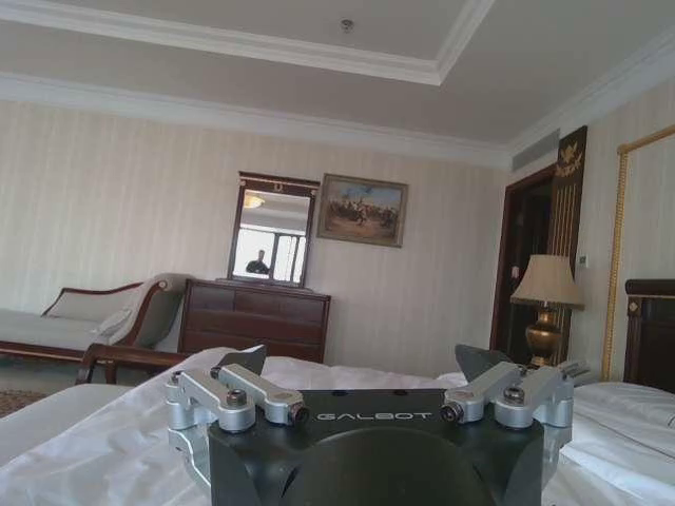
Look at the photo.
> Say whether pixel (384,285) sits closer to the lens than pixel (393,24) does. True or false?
False.
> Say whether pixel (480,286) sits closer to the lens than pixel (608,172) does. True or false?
False.
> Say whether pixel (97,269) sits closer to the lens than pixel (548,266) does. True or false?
False.
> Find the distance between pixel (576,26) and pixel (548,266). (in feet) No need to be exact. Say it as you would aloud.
Four feet.
